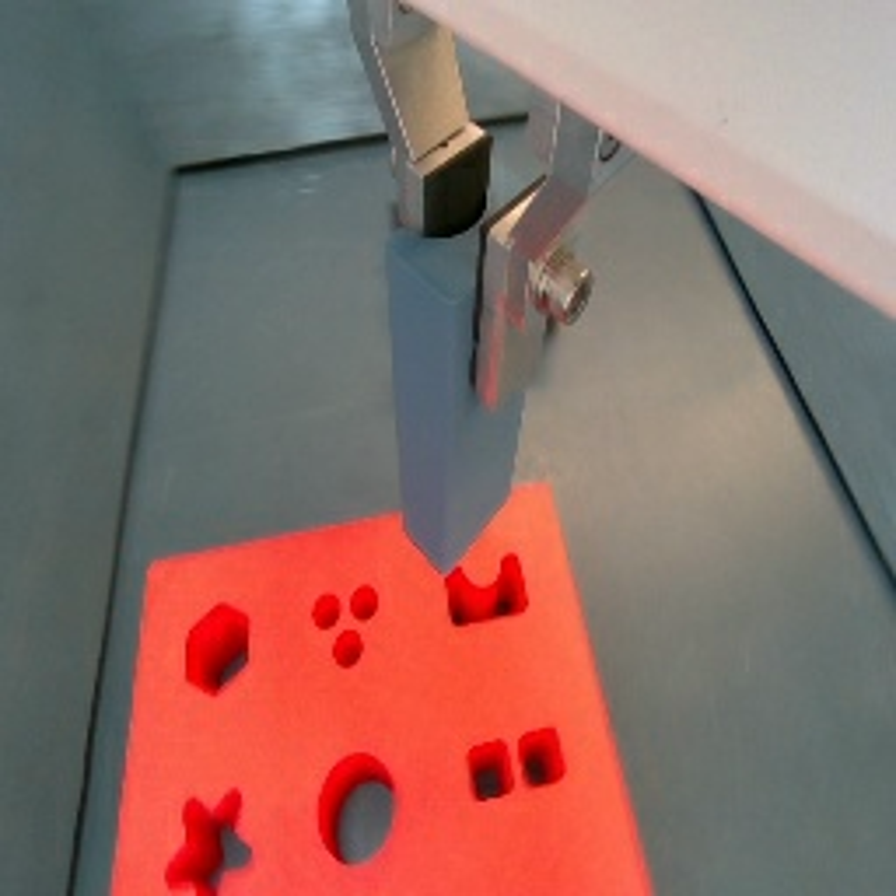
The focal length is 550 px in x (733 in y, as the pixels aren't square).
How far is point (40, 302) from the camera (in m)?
0.376
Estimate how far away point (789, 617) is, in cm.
33.6
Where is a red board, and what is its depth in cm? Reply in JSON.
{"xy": [278, 677], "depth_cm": 27.5}
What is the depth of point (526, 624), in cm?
28.5
